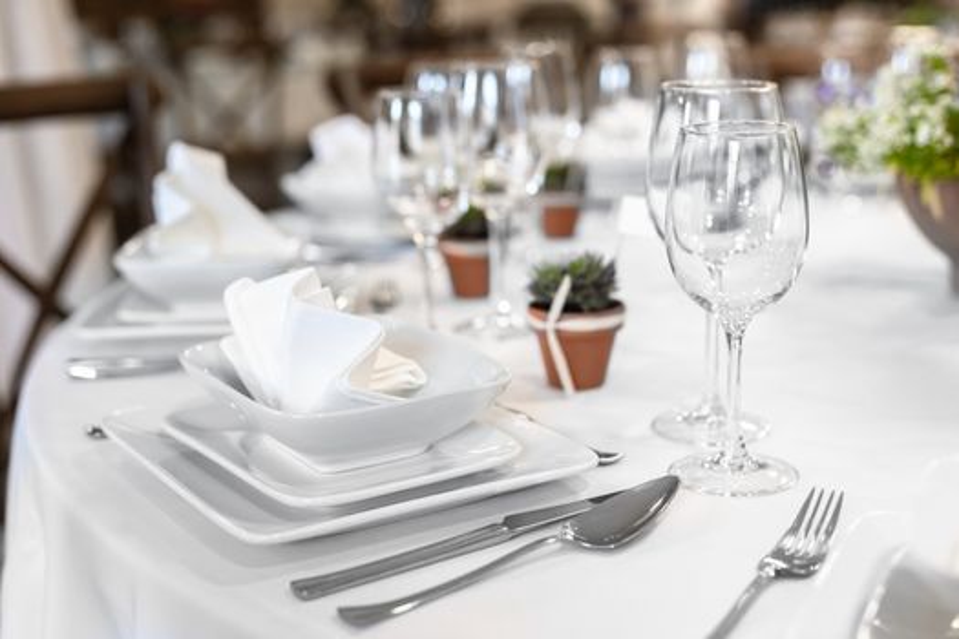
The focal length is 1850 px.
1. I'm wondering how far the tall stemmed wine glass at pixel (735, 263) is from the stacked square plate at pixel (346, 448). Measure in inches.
9.4 inches
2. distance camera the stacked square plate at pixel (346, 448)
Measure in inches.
40.5 inches
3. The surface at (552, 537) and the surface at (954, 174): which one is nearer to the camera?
the surface at (552, 537)
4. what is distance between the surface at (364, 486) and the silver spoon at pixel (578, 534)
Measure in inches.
4.7 inches
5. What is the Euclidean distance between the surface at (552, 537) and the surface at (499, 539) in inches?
1.1 inches
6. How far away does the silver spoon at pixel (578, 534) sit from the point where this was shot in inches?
38.8 inches
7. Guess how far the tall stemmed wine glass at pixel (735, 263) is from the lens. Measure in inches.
40.3 inches
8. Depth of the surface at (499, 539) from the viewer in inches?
38.8 inches
